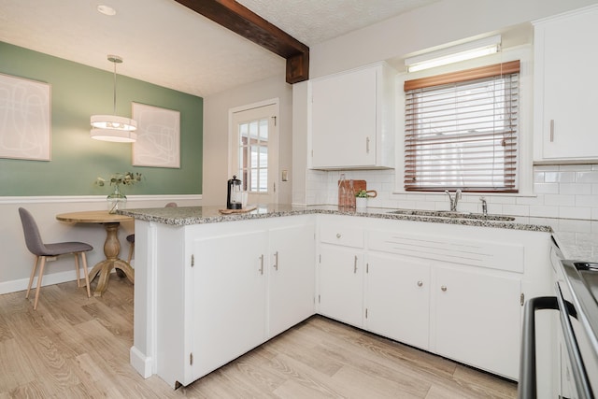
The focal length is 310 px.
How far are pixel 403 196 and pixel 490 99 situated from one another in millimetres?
1005

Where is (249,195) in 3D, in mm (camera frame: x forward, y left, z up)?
(4188, 668, 51)

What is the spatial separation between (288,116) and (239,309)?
8.16 ft

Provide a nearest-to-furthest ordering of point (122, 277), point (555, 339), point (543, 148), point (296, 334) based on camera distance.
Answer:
point (555, 339) < point (543, 148) < point (296, 334) < point (122, 277)

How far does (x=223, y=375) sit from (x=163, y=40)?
297 centimetres

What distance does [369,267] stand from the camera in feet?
7.45

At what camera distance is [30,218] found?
2.82m

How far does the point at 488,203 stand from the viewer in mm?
2369

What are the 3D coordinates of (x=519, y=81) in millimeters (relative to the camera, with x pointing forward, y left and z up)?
(2262, -1619, 866)

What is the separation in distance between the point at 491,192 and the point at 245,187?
2.93m

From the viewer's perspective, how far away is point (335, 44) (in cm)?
286

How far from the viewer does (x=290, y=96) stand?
12.1 feet

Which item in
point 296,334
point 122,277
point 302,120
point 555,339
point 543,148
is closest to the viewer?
point 555,339

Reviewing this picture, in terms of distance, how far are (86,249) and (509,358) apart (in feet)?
12.1

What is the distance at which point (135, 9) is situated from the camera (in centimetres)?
249

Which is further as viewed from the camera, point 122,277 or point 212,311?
point 122,277

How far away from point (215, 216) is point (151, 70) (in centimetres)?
290

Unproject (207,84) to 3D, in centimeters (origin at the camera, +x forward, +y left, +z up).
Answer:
(424, 126, 158)

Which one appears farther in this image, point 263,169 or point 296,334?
point 263,169

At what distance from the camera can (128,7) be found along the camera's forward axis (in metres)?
2.45

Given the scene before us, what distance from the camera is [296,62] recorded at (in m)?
3.05

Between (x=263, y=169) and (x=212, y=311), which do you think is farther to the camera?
(x=263, y=169)

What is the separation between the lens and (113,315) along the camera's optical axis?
8.75ft
